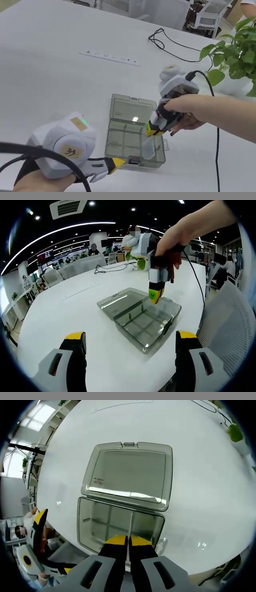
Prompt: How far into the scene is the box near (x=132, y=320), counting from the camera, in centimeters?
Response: 24.4 centimetres

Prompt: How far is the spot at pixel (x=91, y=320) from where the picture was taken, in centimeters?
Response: 25.5 centimetres

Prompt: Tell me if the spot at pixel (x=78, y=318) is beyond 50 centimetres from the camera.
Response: no

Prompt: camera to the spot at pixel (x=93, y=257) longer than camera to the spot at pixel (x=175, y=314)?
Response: yes

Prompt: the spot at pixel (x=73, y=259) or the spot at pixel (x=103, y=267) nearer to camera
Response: the spot at pixel (x=103, y=267)

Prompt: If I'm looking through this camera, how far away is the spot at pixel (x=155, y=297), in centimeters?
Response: 20.5 centimetres

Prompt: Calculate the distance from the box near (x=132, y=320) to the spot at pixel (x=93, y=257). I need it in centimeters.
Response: 116.0 centimetres

